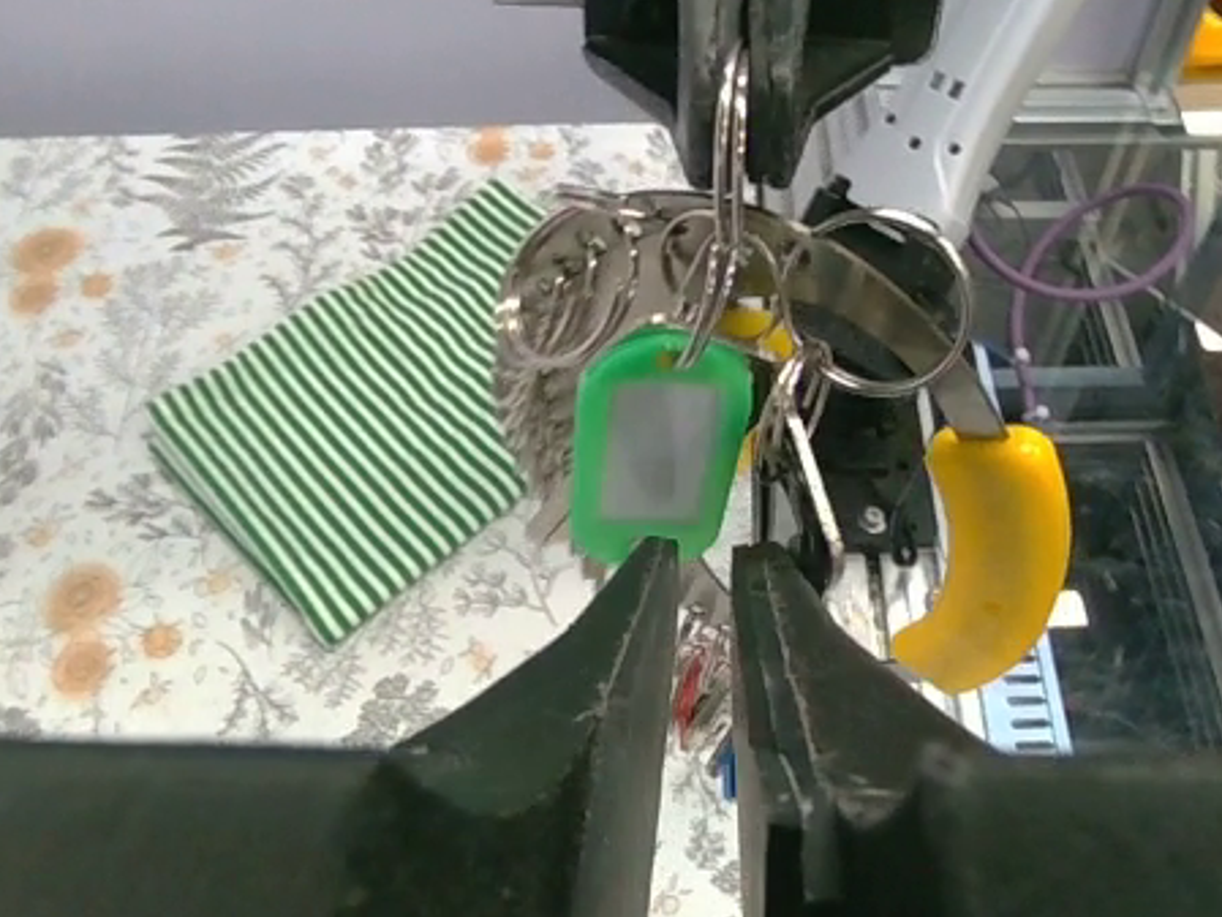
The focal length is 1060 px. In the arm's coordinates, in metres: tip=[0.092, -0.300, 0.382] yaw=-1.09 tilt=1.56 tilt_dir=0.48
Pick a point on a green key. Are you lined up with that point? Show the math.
Green key: pixel (657, 431)
Spot straight below the gripper: (695, 562)
Error right in the picture ~ -0.004 m
Error up in the picture ~ 0.000 m
Picture right, in the arm's axes = (cos(yaw), sin(yaw)) = (cos(-1.09), sin(-1.09)) = (0.462, -0.887)
Picture up, in the arm's axes = (-sin(yaw), cos(yaw)) = (0.887, 0.462)
Move = error right * picture right + error up * picture up = -0.004 * (0.462, -0.887) + 0.000 * (0.887, 0.462) = (-0.002, 0.004) m
Target = tip + move = (0.092, -0.300) + (-0.002, 0.004) = (0.090, -0.296) m
Distance to move = sqrt((-0.002)**2 + 0.004**2) = 0.004 m
Lined up (within 0.02 m)? 0.004 < 0.02, so yes
